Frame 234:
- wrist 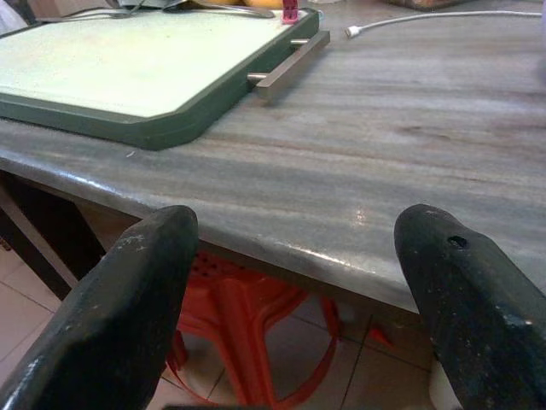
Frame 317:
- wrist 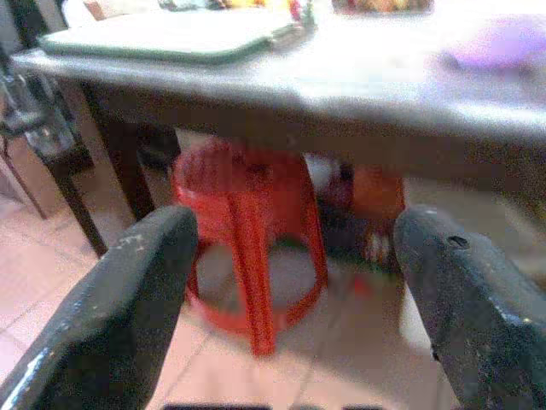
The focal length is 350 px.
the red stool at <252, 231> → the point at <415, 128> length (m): 0.396
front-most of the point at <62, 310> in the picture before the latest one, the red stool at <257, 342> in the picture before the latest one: point at <62, 310> in the picture before the latest one
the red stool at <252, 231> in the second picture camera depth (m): 0.656
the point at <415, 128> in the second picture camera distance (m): 0.321
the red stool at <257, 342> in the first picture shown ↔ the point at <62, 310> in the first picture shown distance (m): 0.499
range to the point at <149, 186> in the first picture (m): 0.205
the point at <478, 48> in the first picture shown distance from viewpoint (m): 0.309
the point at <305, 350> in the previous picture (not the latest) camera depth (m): 0.833
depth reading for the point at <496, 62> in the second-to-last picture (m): 0.281
